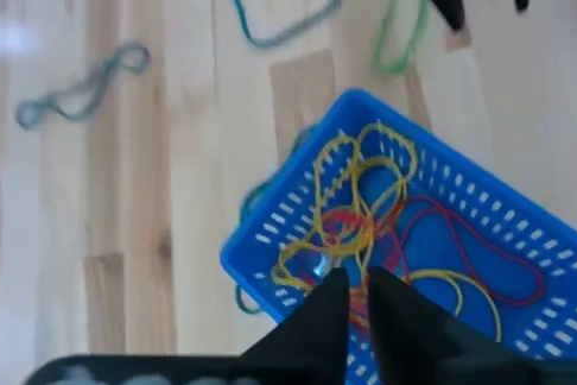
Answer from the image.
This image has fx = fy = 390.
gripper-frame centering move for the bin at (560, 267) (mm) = right: 101, then down: 29
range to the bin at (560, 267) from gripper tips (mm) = 124
